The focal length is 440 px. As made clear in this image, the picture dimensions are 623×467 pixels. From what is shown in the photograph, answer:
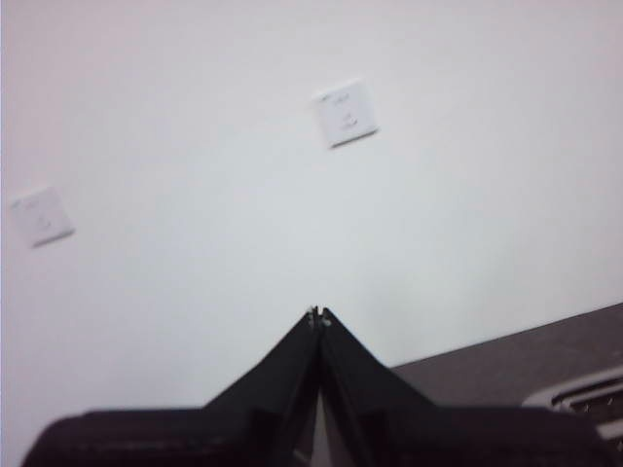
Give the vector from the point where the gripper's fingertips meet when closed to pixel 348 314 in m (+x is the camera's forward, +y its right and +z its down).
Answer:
(0.738, 0.059, 0.132)

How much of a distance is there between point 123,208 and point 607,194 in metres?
0.877

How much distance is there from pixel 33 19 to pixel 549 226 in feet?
3.198

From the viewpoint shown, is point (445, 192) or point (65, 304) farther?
point (65, 304)

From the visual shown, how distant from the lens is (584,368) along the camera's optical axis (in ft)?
2.365

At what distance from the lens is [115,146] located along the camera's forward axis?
799 mm

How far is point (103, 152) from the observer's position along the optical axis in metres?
0.803

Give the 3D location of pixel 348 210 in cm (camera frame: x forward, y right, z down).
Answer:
(81.2, 5.4, -4.3)

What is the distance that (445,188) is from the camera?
793 mm

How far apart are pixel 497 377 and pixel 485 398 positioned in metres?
0.061

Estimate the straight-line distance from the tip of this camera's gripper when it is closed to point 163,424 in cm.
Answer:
8.0

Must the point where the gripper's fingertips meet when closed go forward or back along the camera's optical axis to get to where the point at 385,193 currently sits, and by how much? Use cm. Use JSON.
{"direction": "forward", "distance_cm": 66.8}

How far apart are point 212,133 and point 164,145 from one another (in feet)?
0.294

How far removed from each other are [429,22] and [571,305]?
1.933 ft

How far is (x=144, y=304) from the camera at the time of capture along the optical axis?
2.853 ft

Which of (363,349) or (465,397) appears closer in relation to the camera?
(363,349)

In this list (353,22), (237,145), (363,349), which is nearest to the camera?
(363,349)

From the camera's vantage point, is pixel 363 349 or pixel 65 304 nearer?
pixel 363 349

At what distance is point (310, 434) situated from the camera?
112 millimetres

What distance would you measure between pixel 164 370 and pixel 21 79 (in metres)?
0.603

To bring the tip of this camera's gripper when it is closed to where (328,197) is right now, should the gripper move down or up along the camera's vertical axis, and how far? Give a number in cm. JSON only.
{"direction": "up", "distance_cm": 9.5}

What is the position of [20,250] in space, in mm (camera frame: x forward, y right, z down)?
(852, -571, 32)

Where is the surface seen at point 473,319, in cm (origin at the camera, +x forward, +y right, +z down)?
(87.5, 30.5, 16.9)

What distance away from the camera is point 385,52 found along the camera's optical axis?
2.437ft

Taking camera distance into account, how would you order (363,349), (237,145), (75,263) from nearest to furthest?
(363,349)
(237,145)
(75,263)

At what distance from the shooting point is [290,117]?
0.776 m

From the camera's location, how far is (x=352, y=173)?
2.607ft
